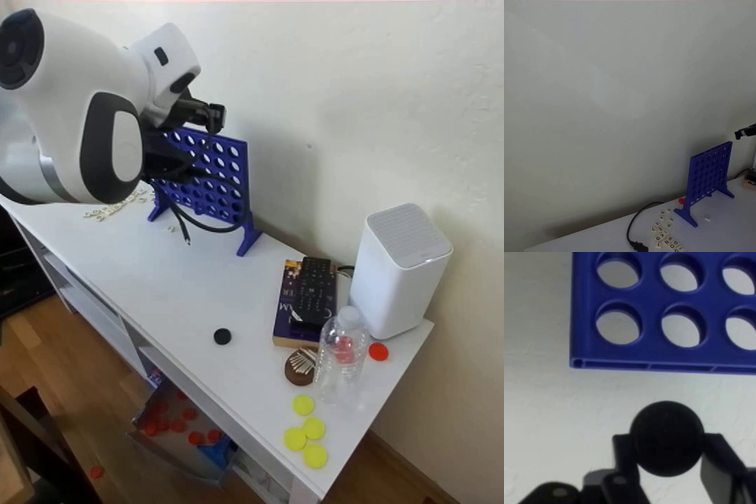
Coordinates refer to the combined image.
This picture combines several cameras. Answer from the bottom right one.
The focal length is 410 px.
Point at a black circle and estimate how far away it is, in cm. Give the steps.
Position in the image: (667, 438)
Opposite edges: (658, 402), (677, 475)
Apparent size = √((677 - 658)² + (475 - 402)²) = 75 px
Physical size ≈ 3.1 cm
Distance = focal length · physical size / apparent size = 410 · 3.1 / 75 = 16.9 cm
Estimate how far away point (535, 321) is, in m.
0.31
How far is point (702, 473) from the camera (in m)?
0.17
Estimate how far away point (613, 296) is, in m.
0.21
